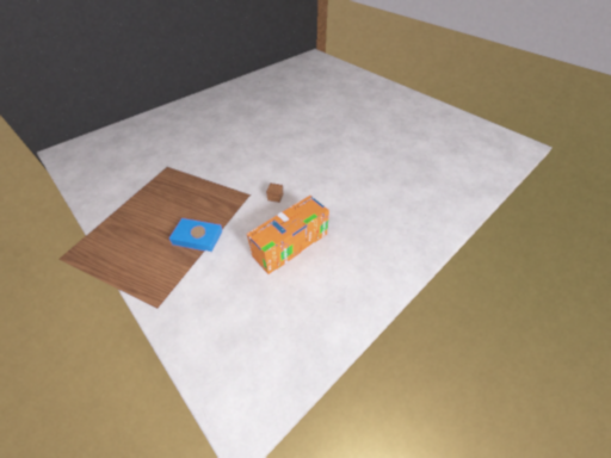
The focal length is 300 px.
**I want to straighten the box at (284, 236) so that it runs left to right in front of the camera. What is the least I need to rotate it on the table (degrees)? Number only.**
41

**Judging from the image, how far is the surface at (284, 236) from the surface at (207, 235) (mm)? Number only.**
197

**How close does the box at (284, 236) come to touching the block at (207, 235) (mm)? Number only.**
92

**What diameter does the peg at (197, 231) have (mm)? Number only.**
31

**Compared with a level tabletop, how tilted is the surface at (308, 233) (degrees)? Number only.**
90

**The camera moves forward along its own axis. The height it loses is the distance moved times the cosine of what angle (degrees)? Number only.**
40

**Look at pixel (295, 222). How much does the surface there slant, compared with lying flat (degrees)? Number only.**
1

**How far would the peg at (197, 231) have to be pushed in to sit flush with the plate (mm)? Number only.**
6

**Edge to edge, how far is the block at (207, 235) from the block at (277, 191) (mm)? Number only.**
141

